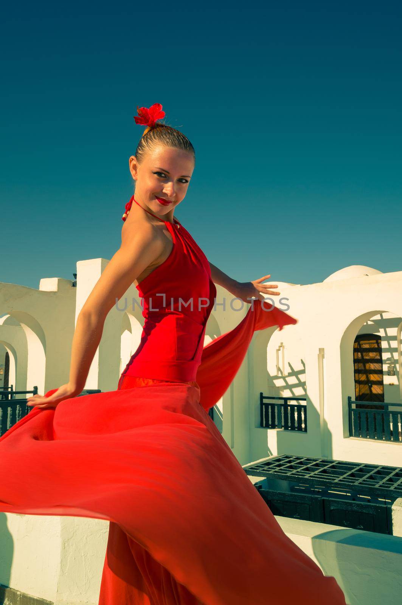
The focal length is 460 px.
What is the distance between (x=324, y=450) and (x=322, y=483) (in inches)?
206

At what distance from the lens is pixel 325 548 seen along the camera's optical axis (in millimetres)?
2705

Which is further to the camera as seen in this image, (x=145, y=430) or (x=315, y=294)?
(x=315, y=294)

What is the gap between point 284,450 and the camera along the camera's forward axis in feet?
32.2

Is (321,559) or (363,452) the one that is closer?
(321,559)

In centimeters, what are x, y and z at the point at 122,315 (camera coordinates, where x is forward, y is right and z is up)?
(736, -127, -21)

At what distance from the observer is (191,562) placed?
95 cm

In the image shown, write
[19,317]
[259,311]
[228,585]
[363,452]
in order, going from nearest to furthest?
[228,585] → [259,311] → [363,452] → [19,317]

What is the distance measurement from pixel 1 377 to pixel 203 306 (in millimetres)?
21951

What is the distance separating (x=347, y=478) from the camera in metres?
4.62

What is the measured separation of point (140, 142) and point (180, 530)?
1.25m

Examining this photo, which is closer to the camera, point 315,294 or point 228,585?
point 228,585

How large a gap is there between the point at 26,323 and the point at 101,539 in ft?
26.3

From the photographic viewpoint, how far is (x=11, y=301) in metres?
9.90

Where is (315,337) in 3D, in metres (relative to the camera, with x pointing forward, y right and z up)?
(9.55, 2.41, -0.74)

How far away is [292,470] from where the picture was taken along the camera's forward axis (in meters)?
4.84

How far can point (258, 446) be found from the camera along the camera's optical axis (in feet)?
33.8

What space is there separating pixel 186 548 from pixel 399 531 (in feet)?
11.4

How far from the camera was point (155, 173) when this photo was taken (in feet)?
5.04

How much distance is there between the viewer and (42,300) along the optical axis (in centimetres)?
1073

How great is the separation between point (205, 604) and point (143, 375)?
0.64 meters

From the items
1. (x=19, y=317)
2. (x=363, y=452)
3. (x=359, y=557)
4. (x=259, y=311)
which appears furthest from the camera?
(x=19, y=317)

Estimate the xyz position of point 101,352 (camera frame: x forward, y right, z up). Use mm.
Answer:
(7062, -1537, -777)
